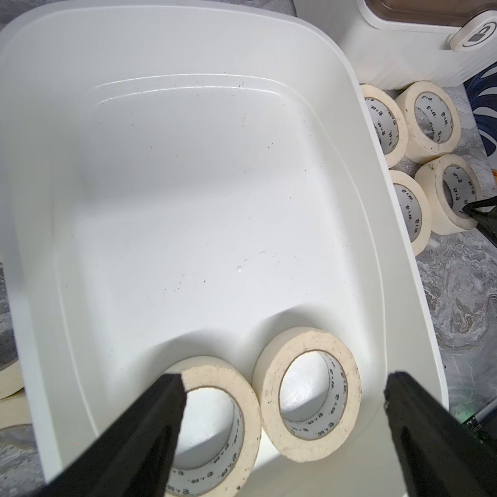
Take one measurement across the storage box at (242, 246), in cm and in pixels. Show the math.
True size ≈ 32.9 cm
Opposite edges: (5, 279), (403, 225)
Apparent size = √((403 - 5)² + (279 - 225)²) = 402 px
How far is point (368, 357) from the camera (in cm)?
35.5
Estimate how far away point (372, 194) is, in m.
0.320
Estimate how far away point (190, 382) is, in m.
0.246
